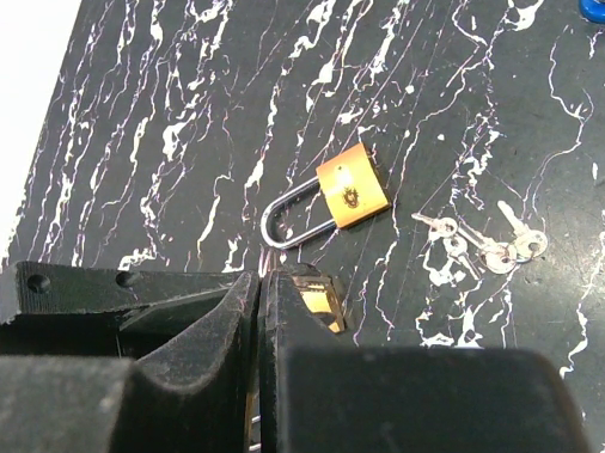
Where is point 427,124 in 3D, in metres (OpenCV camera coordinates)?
(0.095, -0.077, 0.361)

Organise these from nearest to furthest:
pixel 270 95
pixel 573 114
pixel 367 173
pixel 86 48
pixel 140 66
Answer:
pixel 573 114 → pixel 367 173 → pixel 270 95 → pixel 140 66 → pixel 86 48

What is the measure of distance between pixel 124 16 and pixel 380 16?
1.143 ft

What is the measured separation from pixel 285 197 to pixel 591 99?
0.760 feet

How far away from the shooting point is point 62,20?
0.636m

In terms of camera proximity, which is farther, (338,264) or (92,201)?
(92,201)

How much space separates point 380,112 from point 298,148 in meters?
0.079

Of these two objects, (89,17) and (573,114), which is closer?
(573,114)

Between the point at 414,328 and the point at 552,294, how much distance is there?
0.308 ft

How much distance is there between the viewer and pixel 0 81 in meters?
0.602

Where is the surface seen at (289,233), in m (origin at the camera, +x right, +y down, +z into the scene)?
(-0.011, 0.006, 0.410)

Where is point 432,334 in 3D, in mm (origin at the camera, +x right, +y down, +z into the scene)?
(92, 77, 338)

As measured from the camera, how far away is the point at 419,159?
361 millimetres

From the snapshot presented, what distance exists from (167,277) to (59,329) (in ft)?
0.147

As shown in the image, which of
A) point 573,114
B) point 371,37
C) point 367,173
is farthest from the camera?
point 371,37

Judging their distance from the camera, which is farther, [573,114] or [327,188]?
[327,188]

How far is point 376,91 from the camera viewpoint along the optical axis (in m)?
0.387

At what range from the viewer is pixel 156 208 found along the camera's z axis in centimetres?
49.9

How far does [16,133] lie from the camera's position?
63.4 centimetres

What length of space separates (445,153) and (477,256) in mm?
79

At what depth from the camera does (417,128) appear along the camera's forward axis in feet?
1.196

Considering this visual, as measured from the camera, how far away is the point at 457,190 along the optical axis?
1.126ft

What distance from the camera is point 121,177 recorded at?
1.753 ft
